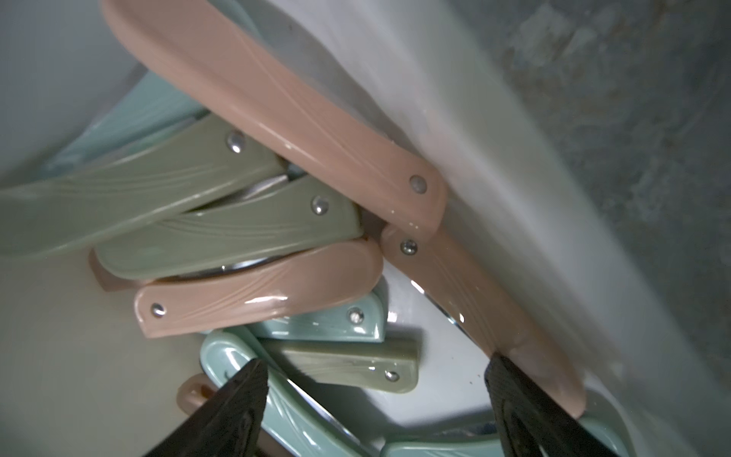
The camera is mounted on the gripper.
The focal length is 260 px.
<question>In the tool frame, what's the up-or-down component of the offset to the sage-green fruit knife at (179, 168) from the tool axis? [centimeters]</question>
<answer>6.7 cm up in the wrist view.</answer>
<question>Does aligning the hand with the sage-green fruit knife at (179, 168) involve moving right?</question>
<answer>no</answer>
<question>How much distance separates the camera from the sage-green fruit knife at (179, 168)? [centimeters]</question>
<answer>The camera is 8.0 cm from the sage-green fruit knife at (179, 168).</answer>
